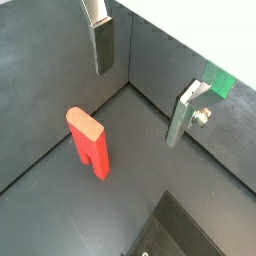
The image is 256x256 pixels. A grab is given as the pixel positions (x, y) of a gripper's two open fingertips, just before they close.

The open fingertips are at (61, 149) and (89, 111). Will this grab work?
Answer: Yes

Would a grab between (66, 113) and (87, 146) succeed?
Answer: No

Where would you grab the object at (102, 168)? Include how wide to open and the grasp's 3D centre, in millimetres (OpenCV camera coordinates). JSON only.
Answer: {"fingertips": [[75, 164], [98, 116]], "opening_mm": 75, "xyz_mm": [-60, 11, 254]}

